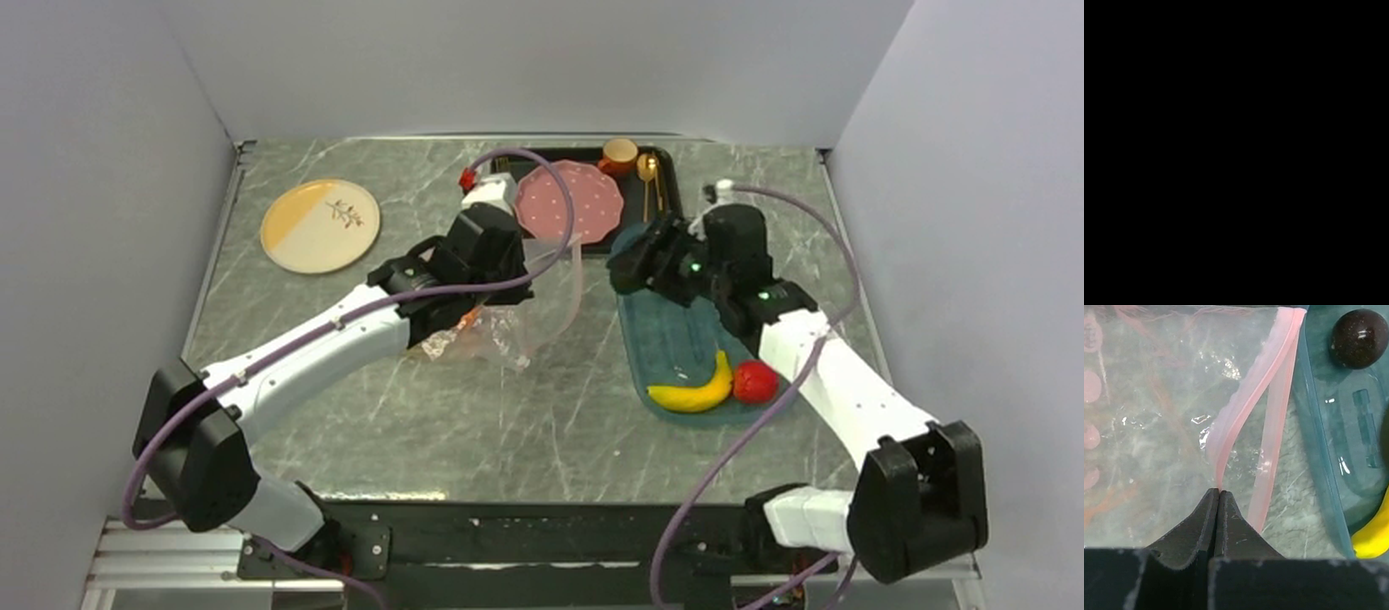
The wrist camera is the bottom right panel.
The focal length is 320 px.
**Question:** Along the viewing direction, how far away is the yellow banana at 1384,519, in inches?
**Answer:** The depth is 15.0 in.

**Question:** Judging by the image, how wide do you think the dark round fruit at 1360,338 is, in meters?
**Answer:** Somewhere near 0.065 m.

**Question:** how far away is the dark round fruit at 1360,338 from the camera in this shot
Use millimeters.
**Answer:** It's roughly 341 mm from the lens.

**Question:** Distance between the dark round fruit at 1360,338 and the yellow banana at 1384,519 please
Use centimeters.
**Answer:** Looks like 21.3 cm.

